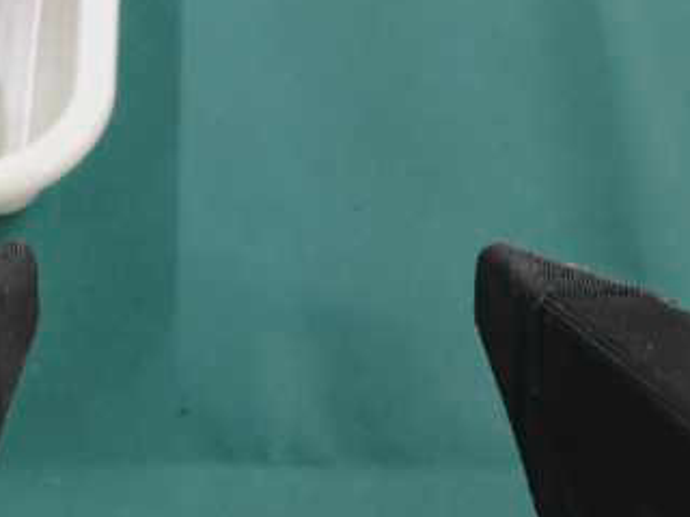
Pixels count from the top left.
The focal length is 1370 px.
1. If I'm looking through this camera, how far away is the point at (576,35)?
14.8 inches
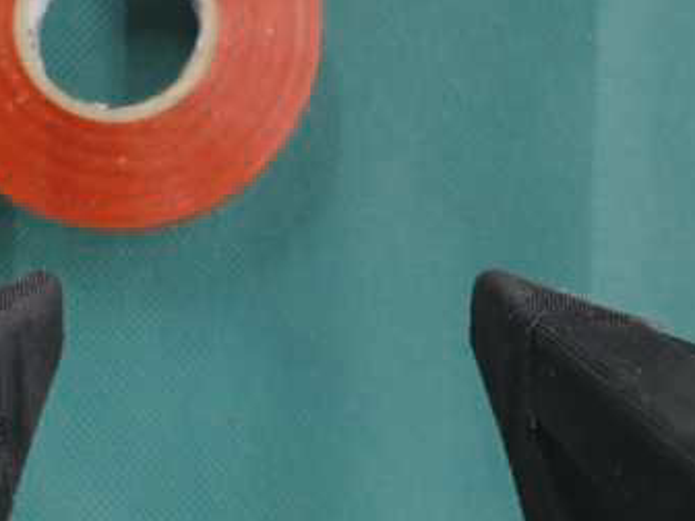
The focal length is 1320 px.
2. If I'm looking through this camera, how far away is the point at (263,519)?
9.9 inches
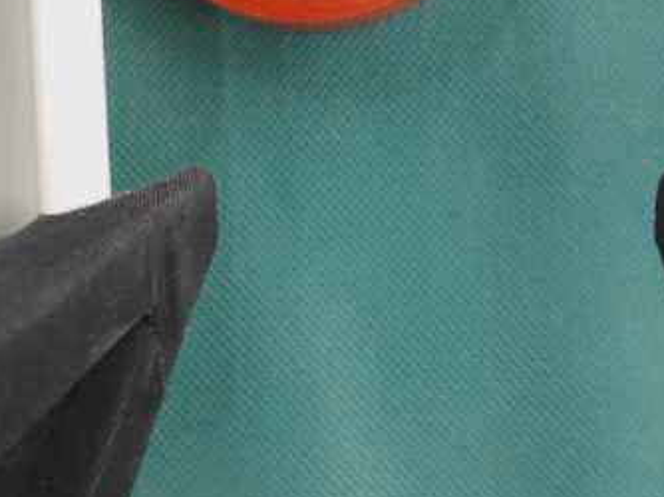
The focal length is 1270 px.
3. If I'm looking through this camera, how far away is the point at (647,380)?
9.4 inches
